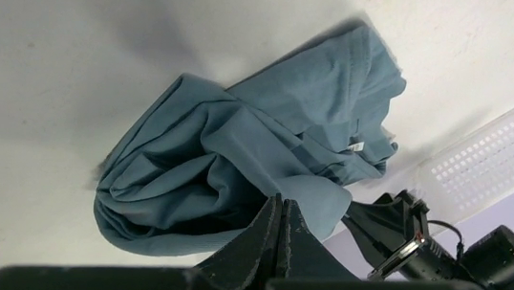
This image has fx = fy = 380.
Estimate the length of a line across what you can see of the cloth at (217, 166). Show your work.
Real span ≈ 21.1 cm
Edges: (94, 200), (380, 122)
Span in the image = sqrt((380 - 94)^2 + (200 - 122)^2) = 296 px
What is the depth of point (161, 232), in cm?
22.3
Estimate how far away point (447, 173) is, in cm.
60.0
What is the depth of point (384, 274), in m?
0.41
